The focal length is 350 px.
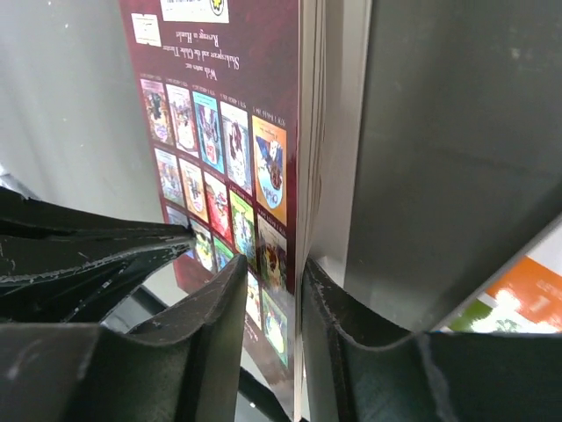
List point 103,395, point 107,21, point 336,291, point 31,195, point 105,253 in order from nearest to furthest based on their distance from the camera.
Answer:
point 103,395
point 336,291
point 105,253
point 107,21
point 31,195

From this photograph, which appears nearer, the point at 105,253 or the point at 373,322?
the point at 373,322

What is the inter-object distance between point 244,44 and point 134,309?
313 mm

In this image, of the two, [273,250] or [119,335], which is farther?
[273,250]

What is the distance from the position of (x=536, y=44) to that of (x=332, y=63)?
50 mm

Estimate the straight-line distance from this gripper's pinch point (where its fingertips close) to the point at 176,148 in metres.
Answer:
0.076

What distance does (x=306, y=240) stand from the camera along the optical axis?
0.416 ft

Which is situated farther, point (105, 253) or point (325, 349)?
point (105, 253)

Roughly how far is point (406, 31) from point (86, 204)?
0.330 m

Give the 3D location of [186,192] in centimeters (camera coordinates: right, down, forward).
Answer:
(-5.0, -1.1, 18.1)

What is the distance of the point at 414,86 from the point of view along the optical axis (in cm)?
8.8

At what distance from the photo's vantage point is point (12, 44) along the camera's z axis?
28.9 centimetres

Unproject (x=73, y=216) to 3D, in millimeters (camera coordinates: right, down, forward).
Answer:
(-94, 1, 154)

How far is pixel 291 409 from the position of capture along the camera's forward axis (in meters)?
0.173

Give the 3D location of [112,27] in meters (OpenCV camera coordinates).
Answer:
(-0.086, -0.095, 0.174)

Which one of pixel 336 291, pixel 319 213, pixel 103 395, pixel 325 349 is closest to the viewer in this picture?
pixel 103 395

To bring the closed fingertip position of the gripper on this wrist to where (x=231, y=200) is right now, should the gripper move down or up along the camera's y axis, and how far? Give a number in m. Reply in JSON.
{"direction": "up", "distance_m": 0.026}

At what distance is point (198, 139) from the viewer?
15.5 centimetres

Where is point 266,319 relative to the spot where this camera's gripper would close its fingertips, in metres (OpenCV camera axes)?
(-0.003, 0.030, 0.013)

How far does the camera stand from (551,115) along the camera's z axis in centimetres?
7.2

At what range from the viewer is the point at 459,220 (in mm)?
94

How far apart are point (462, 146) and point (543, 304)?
45 mm

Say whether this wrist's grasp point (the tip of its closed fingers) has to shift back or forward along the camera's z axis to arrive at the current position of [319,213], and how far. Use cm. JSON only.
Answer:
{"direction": "back", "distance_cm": 2.2}

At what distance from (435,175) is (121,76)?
17.3 cm

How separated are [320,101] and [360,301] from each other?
74mm

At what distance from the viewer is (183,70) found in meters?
0.144

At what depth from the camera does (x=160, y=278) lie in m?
0.271
